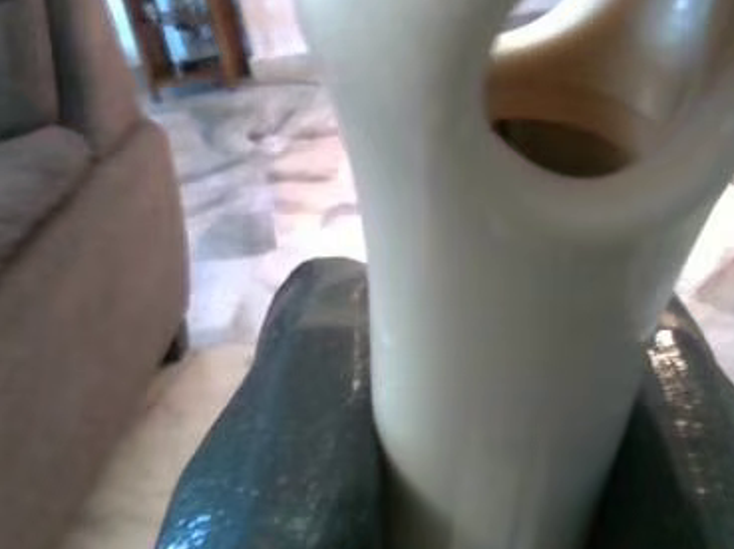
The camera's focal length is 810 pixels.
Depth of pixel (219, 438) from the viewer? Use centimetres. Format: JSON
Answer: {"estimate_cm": 7.0}
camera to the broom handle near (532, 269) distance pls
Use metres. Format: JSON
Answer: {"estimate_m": 0.056}
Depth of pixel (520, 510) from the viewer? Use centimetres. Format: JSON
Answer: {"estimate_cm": 6.4}
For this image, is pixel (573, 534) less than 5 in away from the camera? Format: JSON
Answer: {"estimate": true}
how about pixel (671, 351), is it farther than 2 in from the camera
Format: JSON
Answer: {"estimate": true}
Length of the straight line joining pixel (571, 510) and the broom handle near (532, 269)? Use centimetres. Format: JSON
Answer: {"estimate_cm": 2.2}
